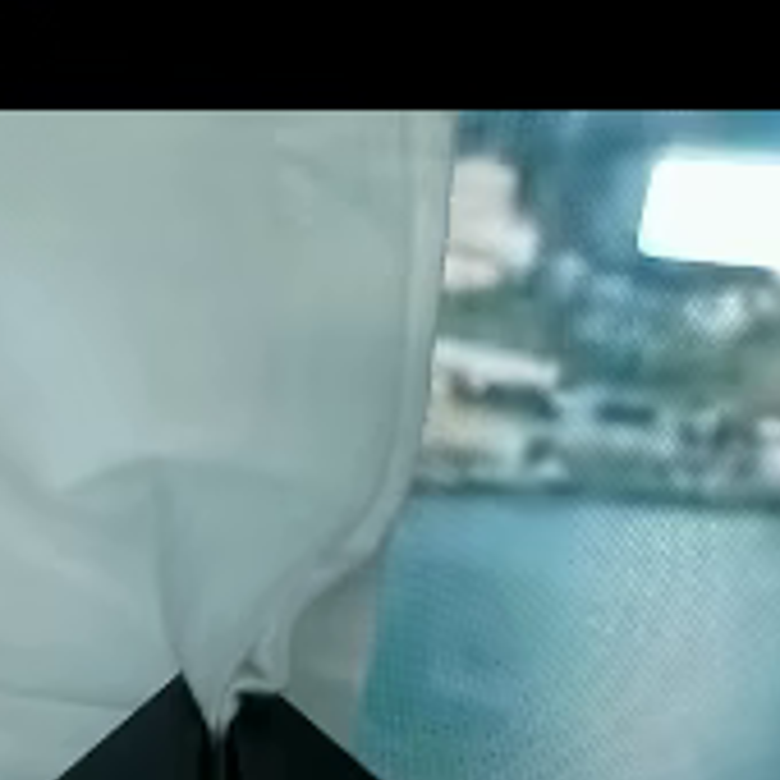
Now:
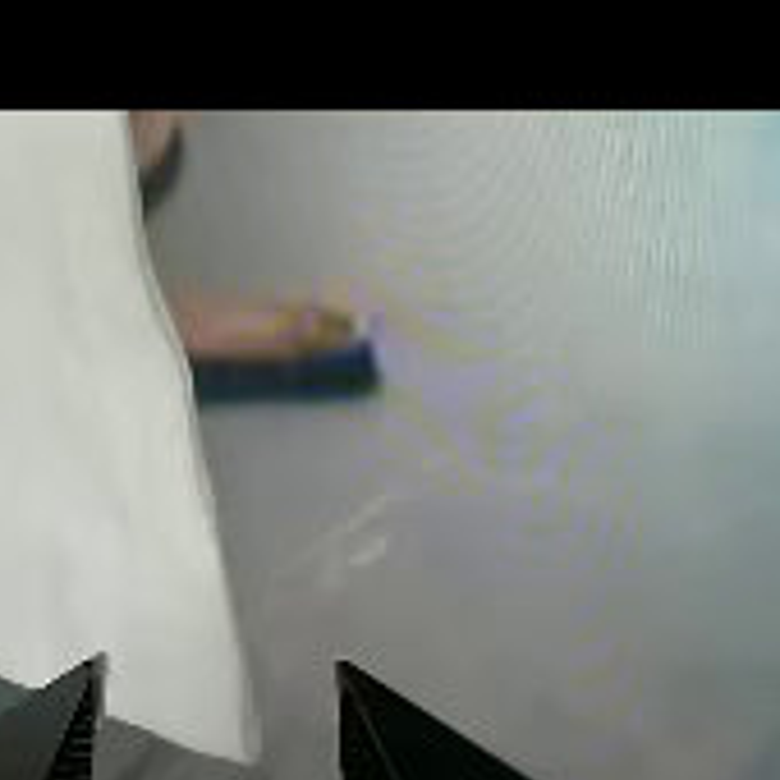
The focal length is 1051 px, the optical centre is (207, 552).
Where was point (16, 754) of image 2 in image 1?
on the gripper
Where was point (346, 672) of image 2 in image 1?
on the gripper
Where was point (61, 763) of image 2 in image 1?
on the gripper
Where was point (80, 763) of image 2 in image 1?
on the gripper
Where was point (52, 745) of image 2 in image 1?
on the gripper
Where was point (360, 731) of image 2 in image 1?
on the gripper
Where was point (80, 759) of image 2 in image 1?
on the gripper
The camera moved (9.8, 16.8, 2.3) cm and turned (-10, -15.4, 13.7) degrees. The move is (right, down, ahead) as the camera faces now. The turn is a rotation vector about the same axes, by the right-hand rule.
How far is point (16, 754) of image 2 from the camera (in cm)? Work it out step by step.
Match in image 1: it moves with the camera, so can't triangulate
Estimated depth ≈ 15.2 cm
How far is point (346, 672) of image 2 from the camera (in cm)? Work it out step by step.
Match in image 1: it moves with the camera, so can't triangulate
Estimated depth ≈ 19.2 cm
